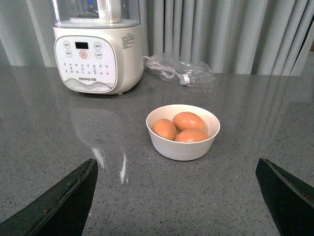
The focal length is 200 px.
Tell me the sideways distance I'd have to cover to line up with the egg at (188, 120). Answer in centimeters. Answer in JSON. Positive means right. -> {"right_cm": 4}
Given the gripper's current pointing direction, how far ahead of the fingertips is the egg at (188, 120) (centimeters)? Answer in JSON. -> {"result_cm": 21}
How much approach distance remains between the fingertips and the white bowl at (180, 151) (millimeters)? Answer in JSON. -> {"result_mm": 146}
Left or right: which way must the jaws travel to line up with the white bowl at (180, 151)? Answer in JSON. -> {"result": "right"}
